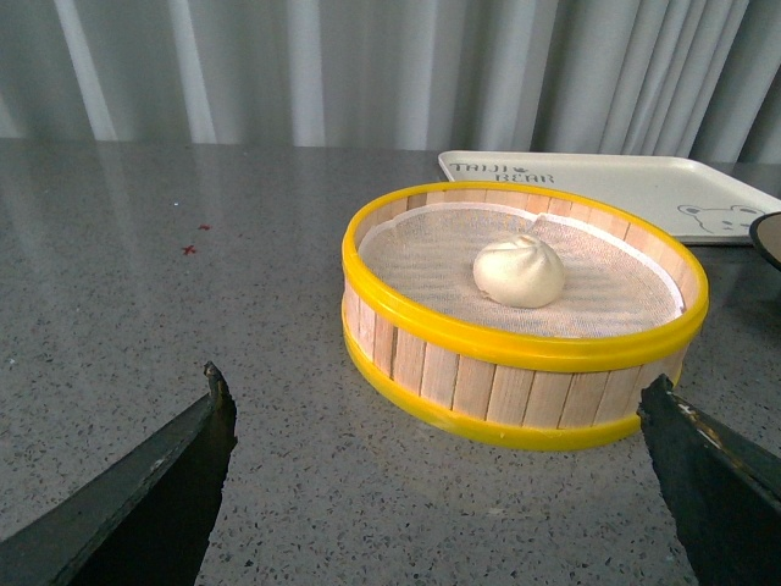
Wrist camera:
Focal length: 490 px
Can you tell how far the cream-white bun seen at (519, 271) is from the camera?
Answer: 29.3 cm
In this picture, the cream-white bun seen at (519, 271) is left of the gripper or right?
Answer: right
